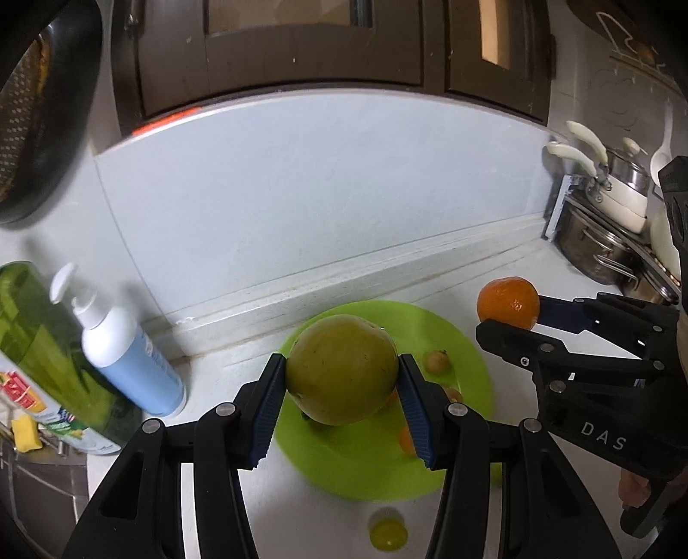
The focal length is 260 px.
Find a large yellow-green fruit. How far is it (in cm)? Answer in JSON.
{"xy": [342, 370], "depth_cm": 9.5}
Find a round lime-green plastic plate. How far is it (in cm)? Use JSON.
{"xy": [469, 344], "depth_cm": 25.7}
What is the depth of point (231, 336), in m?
0.29
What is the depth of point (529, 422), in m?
0.06
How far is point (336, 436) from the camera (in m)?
0.21
